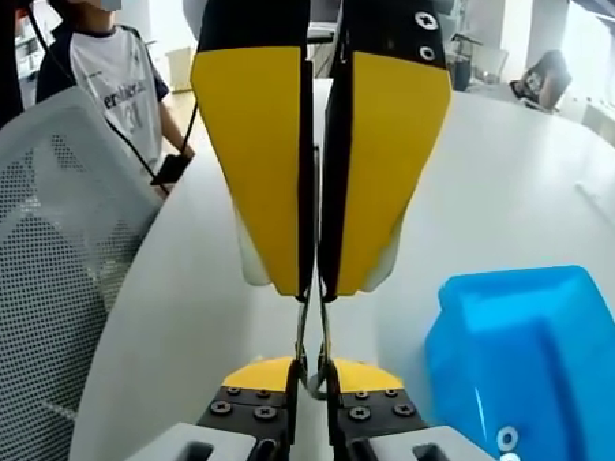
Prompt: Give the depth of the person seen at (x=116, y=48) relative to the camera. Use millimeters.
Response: 495

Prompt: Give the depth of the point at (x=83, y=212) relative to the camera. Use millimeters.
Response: 194

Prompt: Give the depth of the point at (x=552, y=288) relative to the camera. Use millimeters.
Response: 132

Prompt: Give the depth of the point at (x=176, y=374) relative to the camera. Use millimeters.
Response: 142

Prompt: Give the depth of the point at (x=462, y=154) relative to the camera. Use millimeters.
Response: 343

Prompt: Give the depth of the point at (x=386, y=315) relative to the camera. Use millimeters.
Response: 173

